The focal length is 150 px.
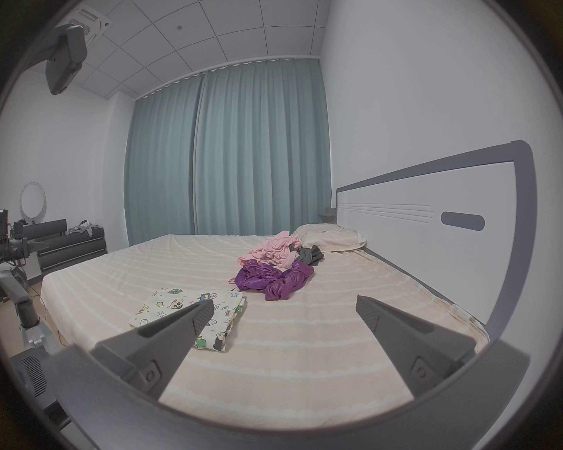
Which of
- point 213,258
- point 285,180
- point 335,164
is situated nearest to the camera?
point 213,258

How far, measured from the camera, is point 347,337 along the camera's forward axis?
0.962 ft

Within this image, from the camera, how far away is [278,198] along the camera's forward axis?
1761mm

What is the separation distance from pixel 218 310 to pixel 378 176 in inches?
37.30

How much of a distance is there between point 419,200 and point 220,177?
1.885 meters

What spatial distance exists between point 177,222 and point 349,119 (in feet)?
7.529

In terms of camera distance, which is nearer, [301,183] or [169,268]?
[169,268]

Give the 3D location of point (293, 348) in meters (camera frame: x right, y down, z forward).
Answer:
(0.027, 0.268, 0.278)

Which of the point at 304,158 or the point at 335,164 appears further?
the point at 304,158

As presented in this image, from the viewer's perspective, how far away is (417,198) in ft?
1.496

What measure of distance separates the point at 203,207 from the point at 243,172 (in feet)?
2.234

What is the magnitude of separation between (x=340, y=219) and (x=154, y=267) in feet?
4.757

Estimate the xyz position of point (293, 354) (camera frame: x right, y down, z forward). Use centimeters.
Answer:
(2.6, 27.1, 26.2)

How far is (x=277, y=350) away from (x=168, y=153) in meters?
2.505

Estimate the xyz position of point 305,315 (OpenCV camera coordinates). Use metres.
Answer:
(0.067, 0.253, 0.387)

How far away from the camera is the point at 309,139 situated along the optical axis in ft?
5.540

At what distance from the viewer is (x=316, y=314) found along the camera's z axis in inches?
15.29

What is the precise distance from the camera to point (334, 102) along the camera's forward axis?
1324 millimetres

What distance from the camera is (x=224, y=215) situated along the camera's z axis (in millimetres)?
1805

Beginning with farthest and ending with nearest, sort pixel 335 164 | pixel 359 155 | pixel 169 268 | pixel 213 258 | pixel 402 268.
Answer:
1. pixel 335 164
2. pixel 359 155
3. pixel 213 258
4. pixel 169 268
5. pixel 402 268

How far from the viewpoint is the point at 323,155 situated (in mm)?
1711

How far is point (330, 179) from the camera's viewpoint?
173.4cm
